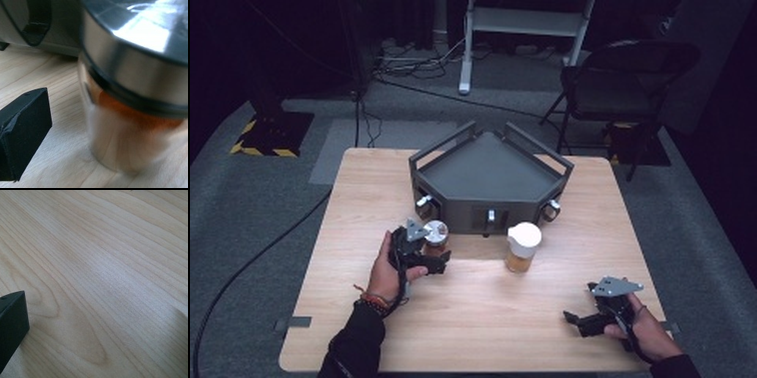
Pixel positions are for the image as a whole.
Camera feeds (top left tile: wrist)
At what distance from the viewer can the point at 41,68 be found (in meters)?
0.165

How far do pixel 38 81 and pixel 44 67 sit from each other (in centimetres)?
1.5

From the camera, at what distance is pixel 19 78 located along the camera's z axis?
15.8 centimetres

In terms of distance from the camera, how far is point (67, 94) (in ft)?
0.501

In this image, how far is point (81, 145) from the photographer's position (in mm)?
132

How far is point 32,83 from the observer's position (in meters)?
0.156

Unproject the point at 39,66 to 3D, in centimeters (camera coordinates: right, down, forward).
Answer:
(-5.0, -2.6, 16.6)

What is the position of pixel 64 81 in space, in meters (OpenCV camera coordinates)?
(-0.026, -0.012, 0.159)

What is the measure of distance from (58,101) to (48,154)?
0.141 ft

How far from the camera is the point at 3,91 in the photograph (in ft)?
0.492

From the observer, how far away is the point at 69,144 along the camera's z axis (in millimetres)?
132

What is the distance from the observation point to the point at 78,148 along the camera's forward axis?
130mm
